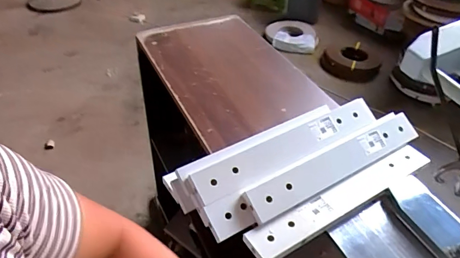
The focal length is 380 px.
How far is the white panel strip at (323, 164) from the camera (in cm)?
71.9
